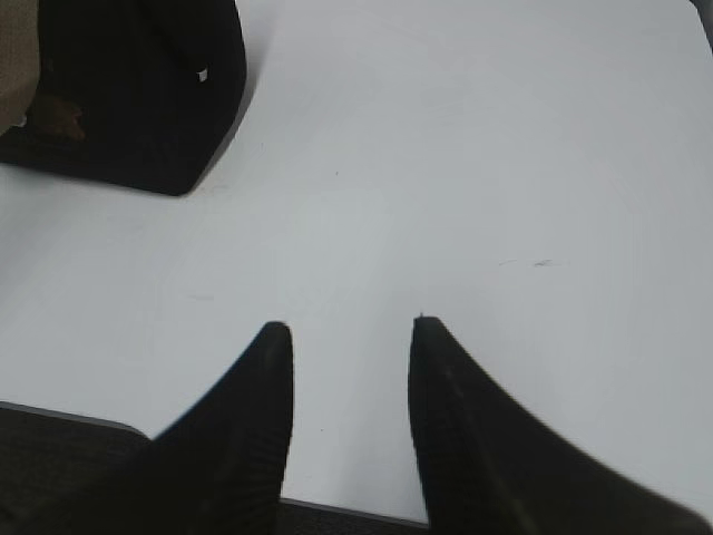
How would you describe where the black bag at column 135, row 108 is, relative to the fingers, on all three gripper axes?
Left by 0.149m / up by 0.001m / forward by 0.301m
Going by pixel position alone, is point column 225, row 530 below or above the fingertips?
Below
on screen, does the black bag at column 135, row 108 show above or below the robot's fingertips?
Above
